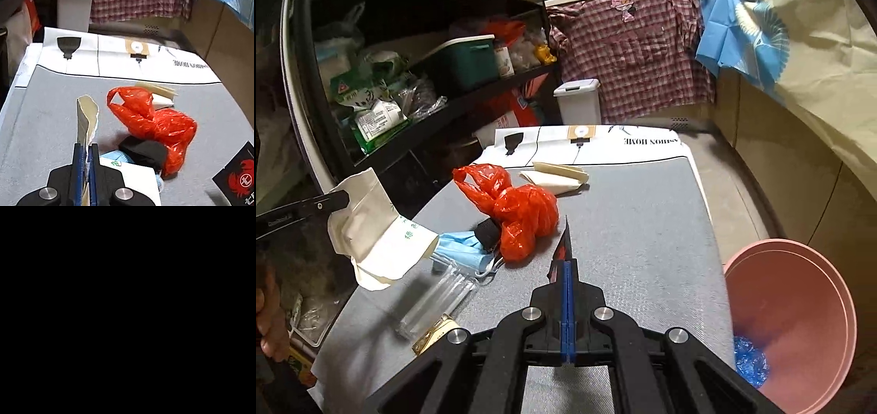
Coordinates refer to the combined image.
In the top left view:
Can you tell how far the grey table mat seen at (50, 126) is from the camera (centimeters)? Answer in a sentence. The z-distance from the camera to the grey table mat seen at (50, 126) is 31.3 centimeters.
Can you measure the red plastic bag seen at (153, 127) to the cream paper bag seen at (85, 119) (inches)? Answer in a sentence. The estimated distance from the cream paper bag seen at (85, 119) to the red plastic bag seen at (153, 127) is 6.7 inches.
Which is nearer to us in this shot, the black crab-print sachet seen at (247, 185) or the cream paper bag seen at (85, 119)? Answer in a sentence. Of the black crab-print sachet seen at (247, 185) and the cream paper bag seen at (85, 119), the shallower in depth is the cream paper bag.
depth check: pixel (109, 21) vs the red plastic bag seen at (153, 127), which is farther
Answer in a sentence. Between pixel (109, 21) and the red plastic bag seen at (153, 127), the object deeper in the scene is pixel (109, 21).
